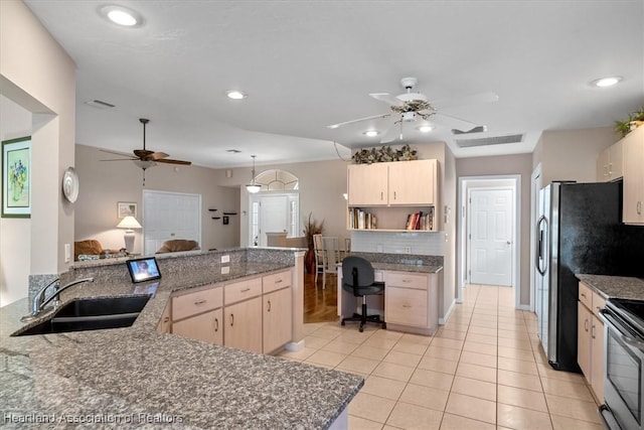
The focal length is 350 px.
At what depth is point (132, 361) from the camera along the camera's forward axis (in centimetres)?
113

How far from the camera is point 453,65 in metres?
2.38

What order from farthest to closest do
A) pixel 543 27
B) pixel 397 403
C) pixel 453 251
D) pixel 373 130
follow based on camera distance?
pixel 453 251, pixel 373 130, pixel 397 403, pixel 543 27

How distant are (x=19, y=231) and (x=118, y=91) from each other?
1.76 metres

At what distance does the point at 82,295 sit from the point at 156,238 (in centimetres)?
602

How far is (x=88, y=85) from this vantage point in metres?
3.30

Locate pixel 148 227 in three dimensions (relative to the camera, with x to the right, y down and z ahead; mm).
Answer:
(-3731, 260, 7527)

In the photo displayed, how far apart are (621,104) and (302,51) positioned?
294 centimetres

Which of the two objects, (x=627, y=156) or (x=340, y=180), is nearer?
(x=627, y=156)

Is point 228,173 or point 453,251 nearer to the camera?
point 453,251

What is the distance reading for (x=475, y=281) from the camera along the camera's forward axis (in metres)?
7.36

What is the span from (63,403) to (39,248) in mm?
1698

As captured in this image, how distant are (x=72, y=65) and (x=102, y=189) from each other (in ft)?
16.3

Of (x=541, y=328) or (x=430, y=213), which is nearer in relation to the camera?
(x=541, y=328)

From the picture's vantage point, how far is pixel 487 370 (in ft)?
10.6

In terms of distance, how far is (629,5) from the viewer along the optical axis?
169cm

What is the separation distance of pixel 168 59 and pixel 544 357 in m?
4.25

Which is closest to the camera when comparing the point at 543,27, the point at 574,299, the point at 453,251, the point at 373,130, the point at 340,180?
the point at 543,27

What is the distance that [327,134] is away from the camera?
4.33m

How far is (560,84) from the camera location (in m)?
2.68

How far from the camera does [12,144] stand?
8.07 ft

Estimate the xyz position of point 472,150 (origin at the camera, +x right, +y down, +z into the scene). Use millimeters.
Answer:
(2269, -971, 5281)

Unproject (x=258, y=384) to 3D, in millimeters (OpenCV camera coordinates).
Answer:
(-177, 469, 971)
